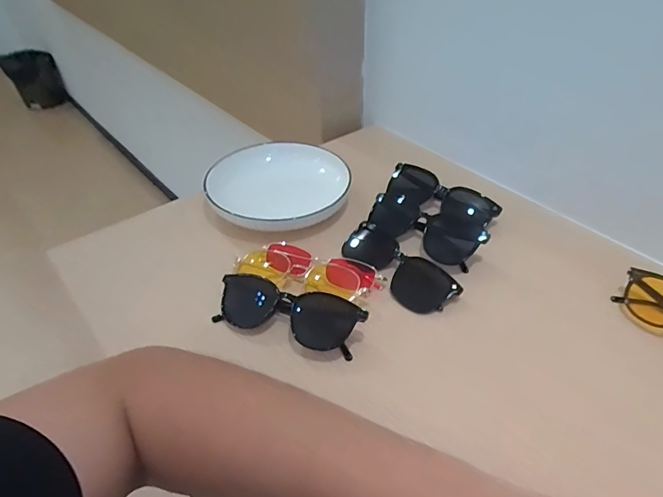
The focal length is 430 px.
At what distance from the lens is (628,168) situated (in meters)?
0.58

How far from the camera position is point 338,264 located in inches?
17.44

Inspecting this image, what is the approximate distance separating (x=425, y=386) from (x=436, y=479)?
123mm

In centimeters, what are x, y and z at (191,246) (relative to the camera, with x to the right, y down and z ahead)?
(-16.8, -0.3, 54.4)

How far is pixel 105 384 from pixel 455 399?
26.2 cm

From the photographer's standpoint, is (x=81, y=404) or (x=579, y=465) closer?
(x=81, y=404)

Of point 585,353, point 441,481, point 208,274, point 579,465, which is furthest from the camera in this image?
point 208,274

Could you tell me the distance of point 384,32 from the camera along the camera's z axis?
2.048 ft

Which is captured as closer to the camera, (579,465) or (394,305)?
(579,465)

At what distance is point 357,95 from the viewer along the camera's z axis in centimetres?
70.9

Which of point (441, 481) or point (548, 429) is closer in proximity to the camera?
point (441, 481)

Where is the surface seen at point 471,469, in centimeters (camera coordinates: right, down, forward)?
(8.2, 12.8, 24.5)

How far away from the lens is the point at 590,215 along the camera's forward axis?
60.9 cm

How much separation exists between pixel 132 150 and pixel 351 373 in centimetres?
260.2

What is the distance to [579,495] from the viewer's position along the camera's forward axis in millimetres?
299

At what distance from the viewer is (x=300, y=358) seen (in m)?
0.38

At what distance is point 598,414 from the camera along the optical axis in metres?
0.37

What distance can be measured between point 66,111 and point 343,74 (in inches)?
74.08

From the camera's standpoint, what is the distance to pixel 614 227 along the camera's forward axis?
58.8 centimetres

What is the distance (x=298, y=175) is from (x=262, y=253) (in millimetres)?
135

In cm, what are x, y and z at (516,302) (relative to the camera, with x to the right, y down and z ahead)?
(20.2, 5.9, 45.6)

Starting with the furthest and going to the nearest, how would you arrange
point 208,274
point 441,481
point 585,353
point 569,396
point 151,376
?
1. point 208,274
2. point 585,353
3. point 569,396
4. point 151,376
5. point 441,481

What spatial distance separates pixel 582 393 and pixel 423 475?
0.744 ft
